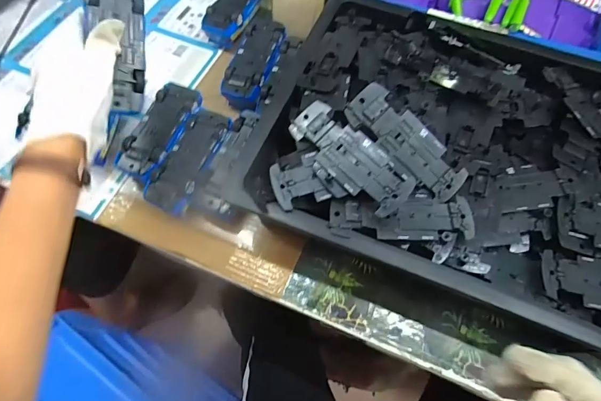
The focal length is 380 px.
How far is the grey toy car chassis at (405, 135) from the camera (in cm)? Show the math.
Opposite edges: (355, 96), (458, 191)
Real span ~ 12.9 cm
Span in pixels = sqrt((458 - 355)**2 + (191 - 96)**2) = 140 px
Depth = focal length * real span / span in pixels = 380 * 12.9 / 140 = 35.0 cm
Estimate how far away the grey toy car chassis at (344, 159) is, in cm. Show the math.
Opposite edges: (297, 116), (396, 209)
Real span ~ 12.7 cm
Span in pixels = sqrt((396 - 297)**2 + (209 - 116)**2) = 136 px
Depth = focal length * real span / span in pixels = 380 * 12.7 / 136 = 35.5 cm
